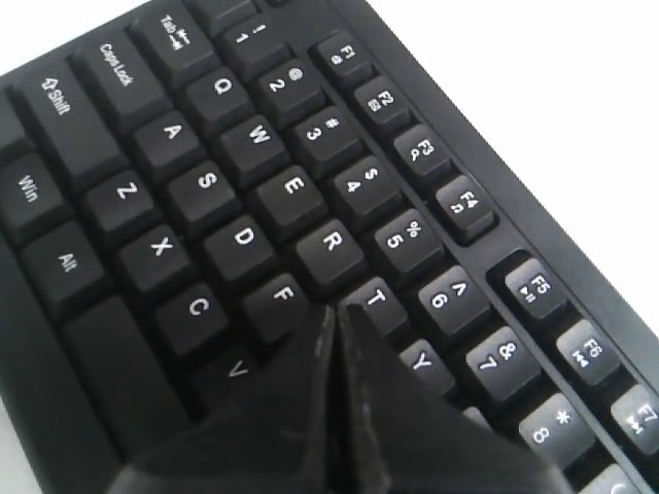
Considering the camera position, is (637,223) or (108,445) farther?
(637,223)

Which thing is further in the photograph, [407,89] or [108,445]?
[407,89]

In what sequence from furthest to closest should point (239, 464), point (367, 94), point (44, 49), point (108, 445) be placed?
point (44, 49), point (367, 94), point (108, 445), point (239, 464)

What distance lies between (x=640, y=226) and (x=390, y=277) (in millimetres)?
90

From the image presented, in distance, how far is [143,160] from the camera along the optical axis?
0.14m

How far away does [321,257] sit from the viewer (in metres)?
0.13

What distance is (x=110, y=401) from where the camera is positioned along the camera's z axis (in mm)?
121

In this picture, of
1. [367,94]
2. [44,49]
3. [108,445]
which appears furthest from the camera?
[44,49]

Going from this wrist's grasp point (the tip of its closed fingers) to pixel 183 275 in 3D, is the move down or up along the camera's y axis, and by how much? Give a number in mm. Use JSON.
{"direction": "up", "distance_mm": 21}

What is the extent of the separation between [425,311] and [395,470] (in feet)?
0.26

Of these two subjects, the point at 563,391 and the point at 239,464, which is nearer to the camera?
the point at 239,464

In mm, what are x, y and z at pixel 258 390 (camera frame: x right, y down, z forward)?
(-11, 25, 77)

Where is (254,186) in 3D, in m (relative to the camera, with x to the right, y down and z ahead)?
(-0.020, -0.011, 0.139)

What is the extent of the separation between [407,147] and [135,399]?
0.09 meters

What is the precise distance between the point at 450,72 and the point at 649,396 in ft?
0.37

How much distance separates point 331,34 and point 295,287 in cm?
7.9

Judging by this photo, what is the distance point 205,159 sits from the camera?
0.14m

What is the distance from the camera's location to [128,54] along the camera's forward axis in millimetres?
149

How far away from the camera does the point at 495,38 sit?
0.18 m

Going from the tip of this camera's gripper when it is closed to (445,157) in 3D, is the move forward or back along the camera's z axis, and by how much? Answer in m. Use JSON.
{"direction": "forward", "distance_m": 0.020}

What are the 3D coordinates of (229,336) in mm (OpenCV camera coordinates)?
(-25, 27, 126)

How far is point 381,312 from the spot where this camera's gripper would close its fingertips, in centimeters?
1.8

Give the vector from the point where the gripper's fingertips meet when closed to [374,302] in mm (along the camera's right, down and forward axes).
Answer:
(10, -15, 8)

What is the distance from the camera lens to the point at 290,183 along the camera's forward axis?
13.7 centimetres

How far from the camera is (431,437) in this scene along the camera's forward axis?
0.203 ft

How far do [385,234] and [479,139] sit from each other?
0.135ft

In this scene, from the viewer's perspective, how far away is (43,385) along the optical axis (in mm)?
124
